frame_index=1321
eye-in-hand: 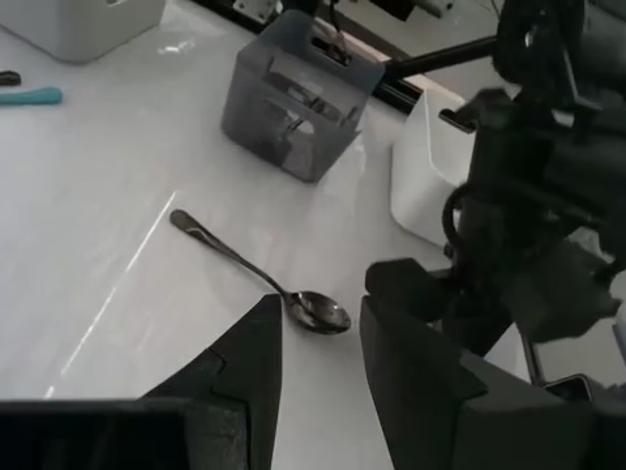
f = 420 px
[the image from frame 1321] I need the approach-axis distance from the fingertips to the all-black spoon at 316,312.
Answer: The all-black spoon at 316,312: 19.7 centimeters.
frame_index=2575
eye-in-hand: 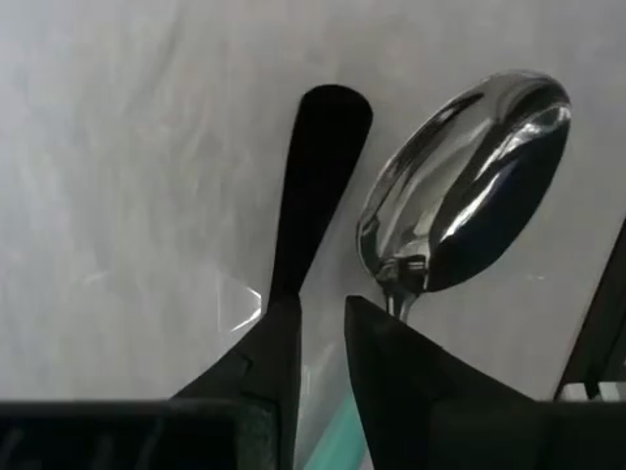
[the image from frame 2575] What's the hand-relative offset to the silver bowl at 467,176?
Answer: The move is 2.9 centimeters right, 3.7 centimeters up and 0.8 centimeters back.
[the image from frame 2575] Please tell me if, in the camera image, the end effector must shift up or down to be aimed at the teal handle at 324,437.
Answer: Down, in its own frame.
